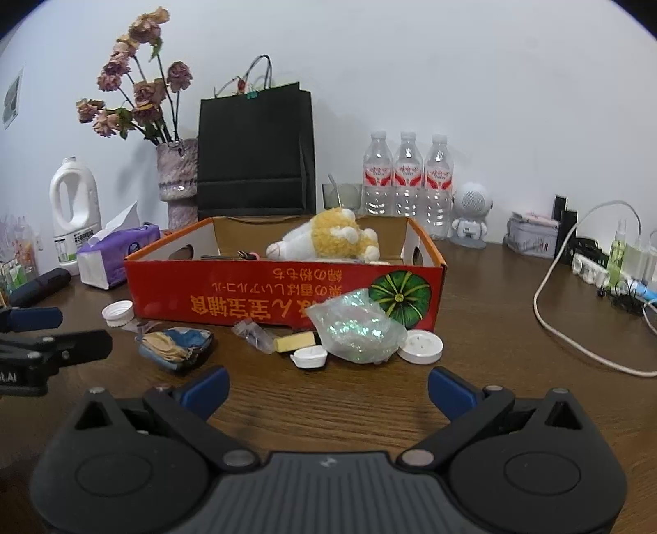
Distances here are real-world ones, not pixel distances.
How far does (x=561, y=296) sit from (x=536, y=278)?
6.9cm

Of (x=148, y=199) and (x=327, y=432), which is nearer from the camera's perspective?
(x=327, y=432)

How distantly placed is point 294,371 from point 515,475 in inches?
7.99

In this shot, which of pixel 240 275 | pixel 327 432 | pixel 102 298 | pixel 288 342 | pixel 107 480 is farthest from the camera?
pixel 102 298

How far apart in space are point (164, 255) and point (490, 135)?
0.665 metres

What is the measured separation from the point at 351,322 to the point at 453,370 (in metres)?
0.097

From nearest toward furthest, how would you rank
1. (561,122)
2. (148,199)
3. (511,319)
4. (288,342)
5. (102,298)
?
(288,342) < (511,319) < (102,298) < (561,122) < (148,199)

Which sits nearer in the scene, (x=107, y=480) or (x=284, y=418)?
(x=107, y=480)

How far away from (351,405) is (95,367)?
0.239 m

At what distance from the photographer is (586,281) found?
0.405 m

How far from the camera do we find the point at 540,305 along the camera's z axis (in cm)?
33.5

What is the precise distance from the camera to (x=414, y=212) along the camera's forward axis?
61.2 centimetres

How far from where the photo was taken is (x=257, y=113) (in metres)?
0.541

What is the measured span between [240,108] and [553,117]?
2.313ft

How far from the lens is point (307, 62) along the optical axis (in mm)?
556

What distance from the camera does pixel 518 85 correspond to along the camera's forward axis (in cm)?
46.1

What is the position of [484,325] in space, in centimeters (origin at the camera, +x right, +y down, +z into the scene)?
(16.4, 3.1, 29.5)

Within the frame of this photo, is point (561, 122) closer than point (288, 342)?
No

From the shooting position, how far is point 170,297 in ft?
0.944

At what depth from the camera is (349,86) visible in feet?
1.851

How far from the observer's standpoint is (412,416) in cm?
18.9

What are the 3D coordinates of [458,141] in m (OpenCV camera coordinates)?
(0.278, -0.334, 0.561)

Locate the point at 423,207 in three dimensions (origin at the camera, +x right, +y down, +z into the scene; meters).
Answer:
(0.196, -0.185, 0.602)
